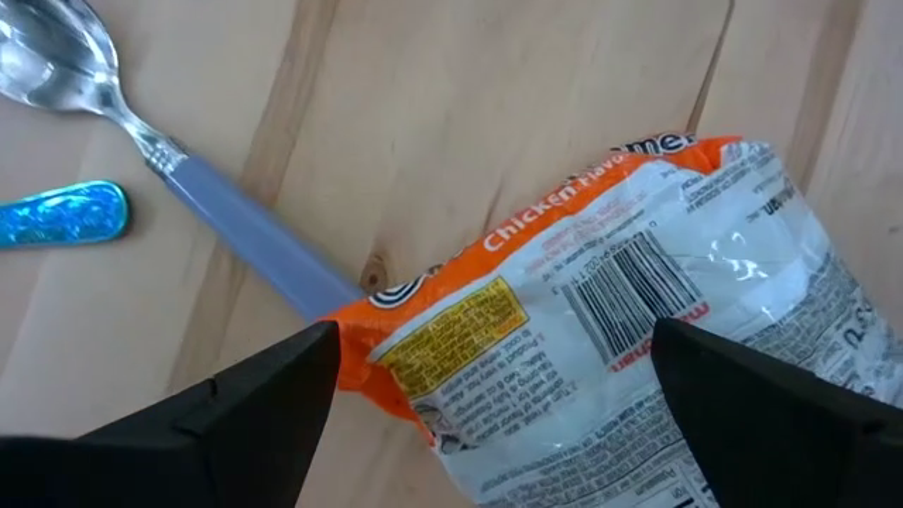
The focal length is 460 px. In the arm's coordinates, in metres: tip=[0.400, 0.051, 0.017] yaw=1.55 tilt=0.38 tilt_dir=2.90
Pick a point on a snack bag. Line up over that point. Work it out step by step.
Snack bag: pixel (497, 350)
Where the gripper would land: (497, 338)
Offset right in the picture: about -0.001 m
Offset up in the picture: about -0.001 m
Picture right, in the arm's axes = (cos(yaw), sin(yaw)) = (cos(1.55), sin(1.55)) = (0.021, 1.000)
Picture up, in the arm's axes = (-sin(yaw), cos(yaw)) = (-1.000, 0.021)
Move = offset right * picture right + offset up * picture up = -0.001 * (0.021, 1.000) + (-0.001) * (-1.000, 0.021) = (0.001, -0.001) m
Target = tip + move = (0.400, 0.051) + (0.001, -0.001) = (0.401, 0.050) m
Length of the move = sqrt(0.001^2 + (-0.001)^2) = 0.001 m
Lined up to begin with (within 0.02 m)? 0.001 < 0.02, so yes
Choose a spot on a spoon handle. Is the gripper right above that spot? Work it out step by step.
Spoon handle: pixel (76, 213)
Where the gripper would land: (497, 338)
Offset right in the picture: about -0.116 m
Offset up in the picture: about 0.033 m
Picture right, in the arm's axes = (cos(yaw), sin(yaw)) = (cos(1.55), sin(1.55)) = (0.021, 1.000)
Picture up, in the arm's axes = (-sin(yaw), cos(yaw)) = (-1.000, 0.021)
Move = offset right * picture right + offset up * picture up = -0.116 * (0.021, 1.000) + 0.033 * (-1.000, 0.021) = (-0.035, -0.115) m
Target = tip + move = (0.400, 0.051) + (-0.035, -0.115) = (0.365, -0.064) m
Length of the move = sqrt((-0.035)^2 + (-0.115)^2) = 0.120 m
Lined up (within 0.02 m)? 0.120 >= 0.02, so no
